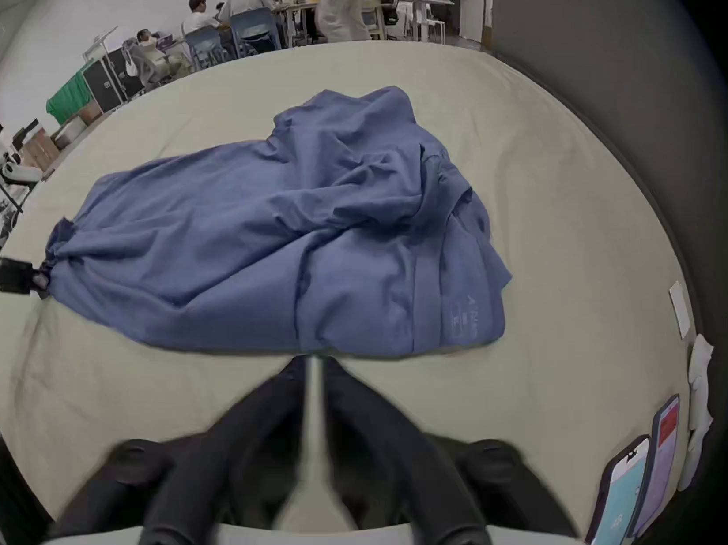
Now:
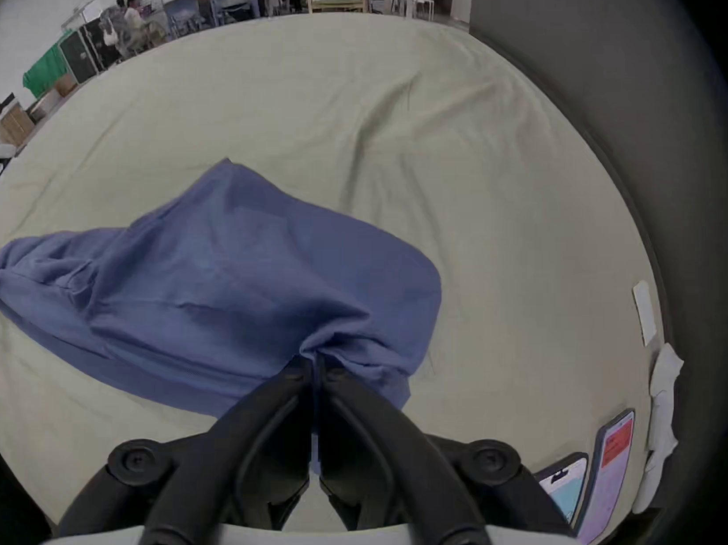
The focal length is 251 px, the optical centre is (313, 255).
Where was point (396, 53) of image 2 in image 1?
[443, 86]
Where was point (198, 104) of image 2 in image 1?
[263, 138]
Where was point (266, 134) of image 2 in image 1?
hidden
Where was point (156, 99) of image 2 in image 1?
[209, 130]
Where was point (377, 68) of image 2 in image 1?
[434, 104]
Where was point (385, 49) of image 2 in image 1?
[432, 82]
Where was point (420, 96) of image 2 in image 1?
[482, 135]
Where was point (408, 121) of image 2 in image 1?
[481, 162]
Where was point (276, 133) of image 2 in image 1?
hidden
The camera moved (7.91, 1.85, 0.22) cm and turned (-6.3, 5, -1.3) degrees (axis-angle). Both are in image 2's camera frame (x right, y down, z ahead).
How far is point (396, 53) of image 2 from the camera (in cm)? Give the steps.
Same point in image 1: (443, 86)
Lens distortion: too large to triangulate
Depth ≈ 38.9 cm
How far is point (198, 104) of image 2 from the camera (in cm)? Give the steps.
Same point in image 1: (263, 138)
Lens distortion: too large to triangulate
Depth ≈ 32.5 cm
